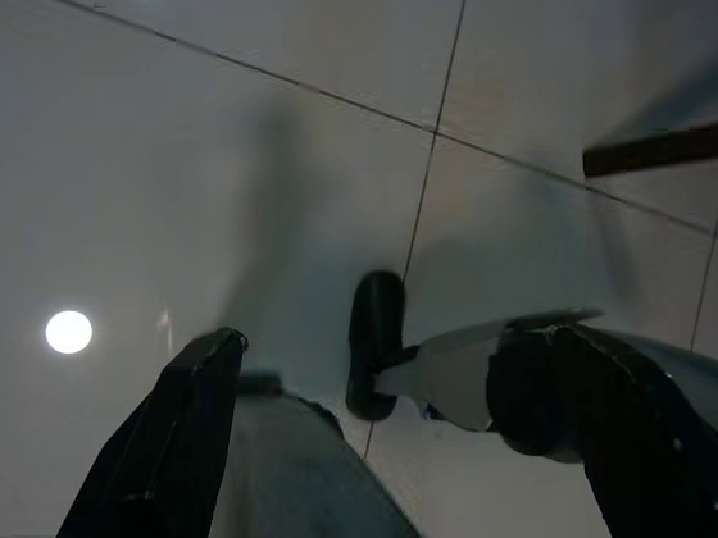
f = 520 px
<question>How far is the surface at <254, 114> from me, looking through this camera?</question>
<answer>Approximately 61.6 cm</answer>
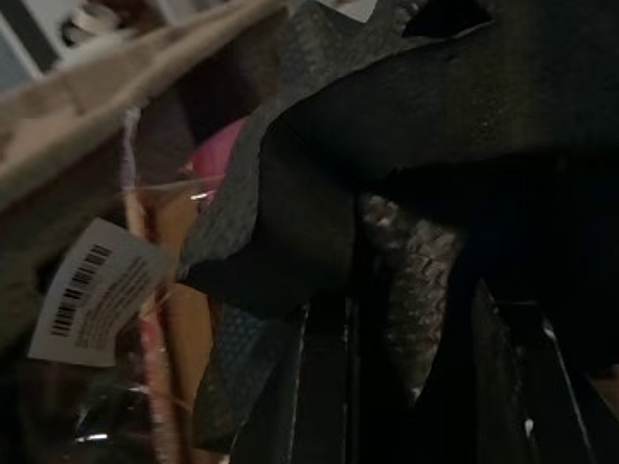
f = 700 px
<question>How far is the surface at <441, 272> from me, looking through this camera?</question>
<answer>Approximately 9.5 cm</answer>
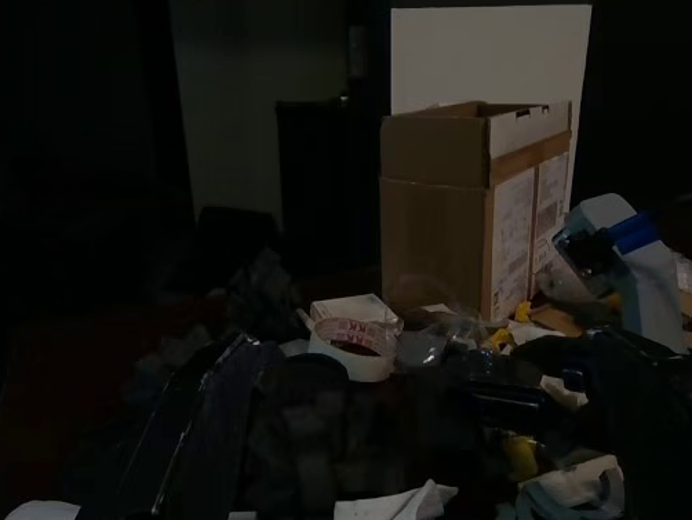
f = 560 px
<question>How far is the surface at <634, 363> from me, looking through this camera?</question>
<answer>Approximately 8.8 cm</answer>
